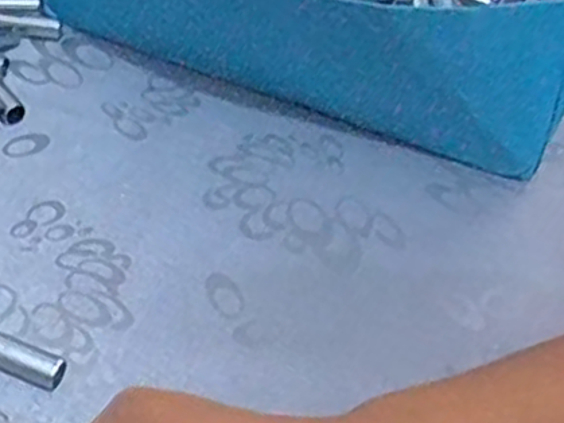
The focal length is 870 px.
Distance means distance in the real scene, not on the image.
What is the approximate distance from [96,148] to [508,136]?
20.1cm

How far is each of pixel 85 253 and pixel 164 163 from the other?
71 millimetres

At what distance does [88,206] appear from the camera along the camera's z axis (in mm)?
383

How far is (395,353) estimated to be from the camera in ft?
1.160

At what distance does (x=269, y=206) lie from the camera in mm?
406

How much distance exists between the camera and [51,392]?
31.1cm

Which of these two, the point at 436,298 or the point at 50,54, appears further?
the point at 50,54

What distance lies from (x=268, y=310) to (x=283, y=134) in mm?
117

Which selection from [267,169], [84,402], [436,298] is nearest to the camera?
[84,402]

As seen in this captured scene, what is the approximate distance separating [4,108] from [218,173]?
0.357 feet

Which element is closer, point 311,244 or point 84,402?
point 84,402

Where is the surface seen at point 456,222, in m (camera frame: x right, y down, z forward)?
(0.080, 0.005, 0.418)

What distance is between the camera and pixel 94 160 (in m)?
0.407

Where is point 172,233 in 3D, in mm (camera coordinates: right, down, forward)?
(-48, 10, 383)

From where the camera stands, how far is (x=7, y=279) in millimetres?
346

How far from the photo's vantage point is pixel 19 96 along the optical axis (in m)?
0.424

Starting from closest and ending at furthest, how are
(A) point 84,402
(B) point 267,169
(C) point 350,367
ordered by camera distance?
(A) point 84,402 → (C) point 350,367 → (B) point 267,169

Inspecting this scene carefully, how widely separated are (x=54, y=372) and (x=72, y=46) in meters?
0.222

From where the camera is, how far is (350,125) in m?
0.459

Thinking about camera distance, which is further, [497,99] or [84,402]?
[497,99]

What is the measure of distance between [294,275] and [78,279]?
92 mm

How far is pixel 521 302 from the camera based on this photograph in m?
0.387

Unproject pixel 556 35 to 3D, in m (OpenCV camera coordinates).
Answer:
(0.120, -0.078, 0.401)
